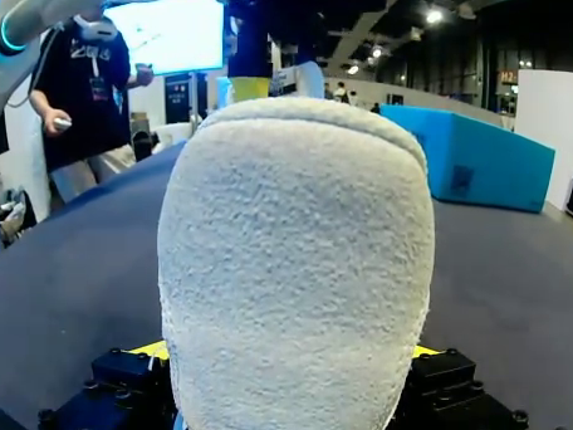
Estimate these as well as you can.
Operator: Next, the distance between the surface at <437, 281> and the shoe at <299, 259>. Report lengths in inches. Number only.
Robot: 7.7
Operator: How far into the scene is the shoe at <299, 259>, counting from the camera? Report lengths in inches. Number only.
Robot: 1.9
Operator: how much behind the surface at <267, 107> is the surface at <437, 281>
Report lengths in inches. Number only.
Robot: 5.4
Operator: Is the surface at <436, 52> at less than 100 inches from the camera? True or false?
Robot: False
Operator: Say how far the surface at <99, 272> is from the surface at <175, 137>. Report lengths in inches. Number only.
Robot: 169.4
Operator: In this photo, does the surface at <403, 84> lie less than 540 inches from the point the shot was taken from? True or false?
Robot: True
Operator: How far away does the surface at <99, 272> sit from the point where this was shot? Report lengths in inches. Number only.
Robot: 7.5
